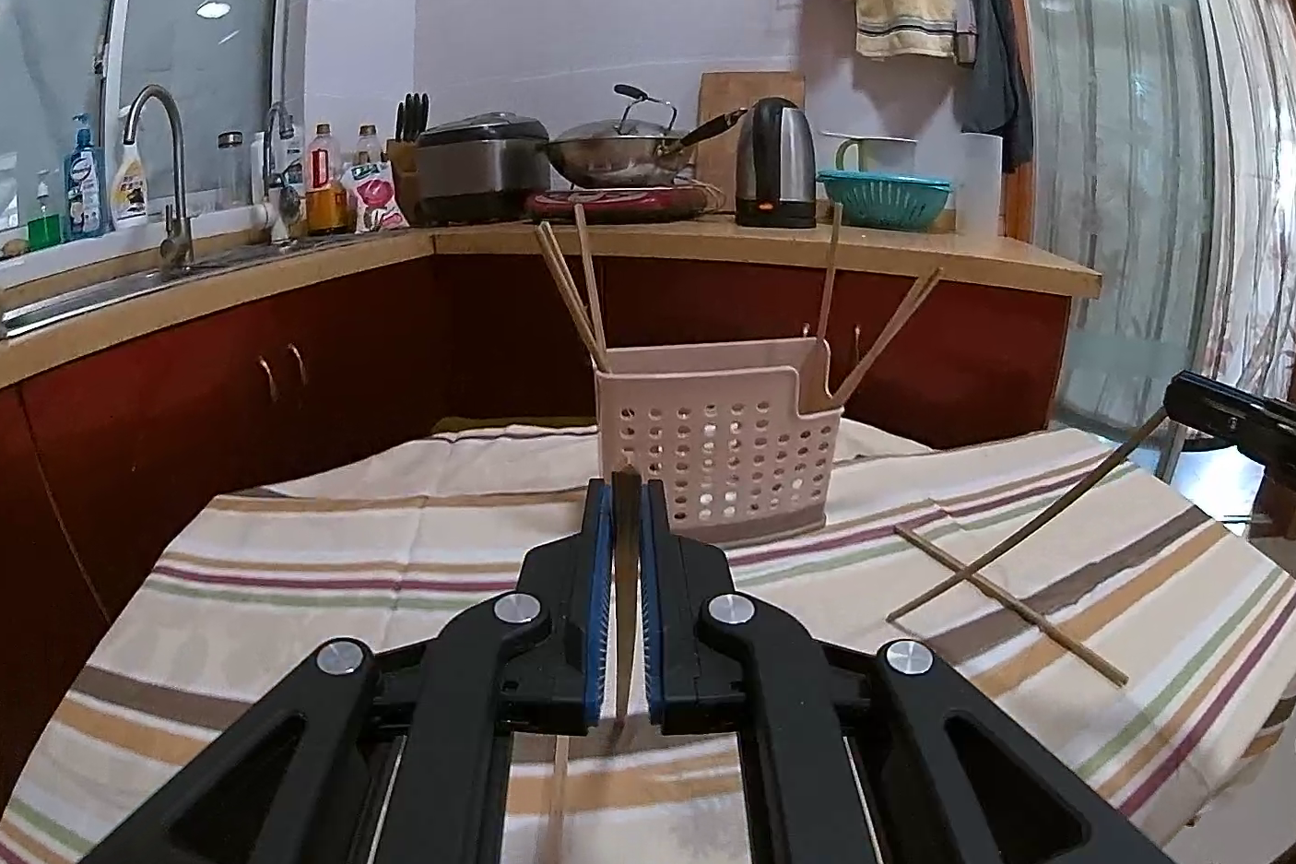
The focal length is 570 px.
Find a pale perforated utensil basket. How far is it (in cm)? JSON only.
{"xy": [710, 422], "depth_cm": 38.4}
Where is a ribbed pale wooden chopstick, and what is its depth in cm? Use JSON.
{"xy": [1022, 609], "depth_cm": 30.1}
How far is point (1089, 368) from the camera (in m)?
1.248
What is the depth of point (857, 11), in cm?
104.3
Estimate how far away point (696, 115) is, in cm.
132.3
